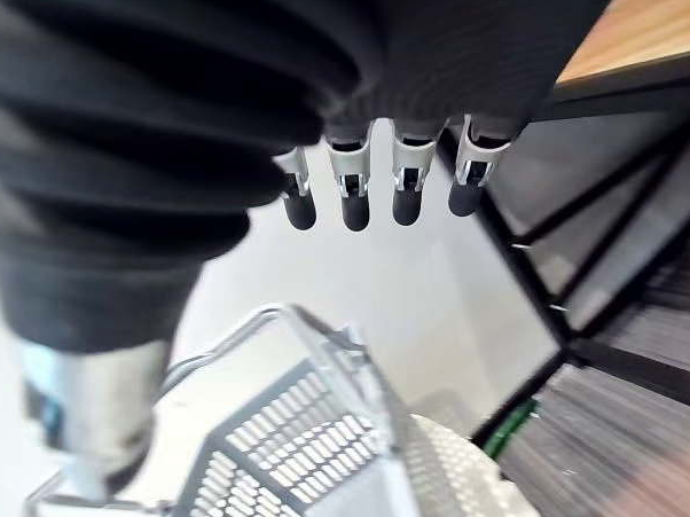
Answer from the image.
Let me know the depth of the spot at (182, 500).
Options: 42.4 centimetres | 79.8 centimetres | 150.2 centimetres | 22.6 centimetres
42.4 centimetres
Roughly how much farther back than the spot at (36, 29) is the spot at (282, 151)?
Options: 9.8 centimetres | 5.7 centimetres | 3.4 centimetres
3.4 centimetres
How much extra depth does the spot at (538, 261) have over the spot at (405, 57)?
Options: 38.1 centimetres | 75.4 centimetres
75.4 centimetres
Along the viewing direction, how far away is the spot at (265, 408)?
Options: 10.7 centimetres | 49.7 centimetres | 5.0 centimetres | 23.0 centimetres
49.7 centimetres
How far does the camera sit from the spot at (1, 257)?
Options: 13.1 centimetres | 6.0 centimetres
6.0 centimetres
